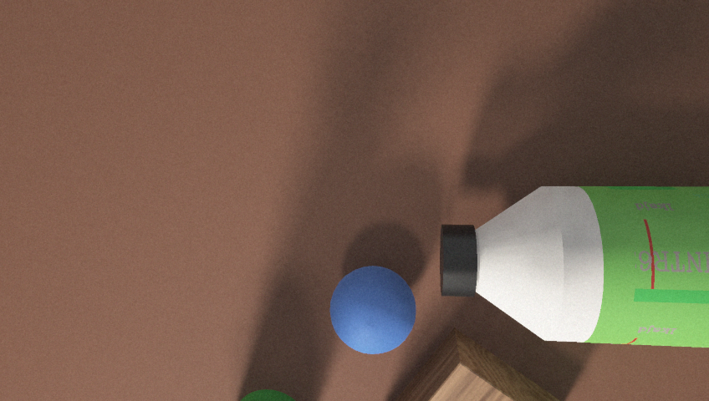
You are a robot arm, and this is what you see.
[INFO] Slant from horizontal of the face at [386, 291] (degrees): 52 degrees
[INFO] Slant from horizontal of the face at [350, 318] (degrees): 25 degrees
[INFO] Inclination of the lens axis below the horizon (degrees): 77 degrees
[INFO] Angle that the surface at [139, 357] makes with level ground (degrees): 0 degrees
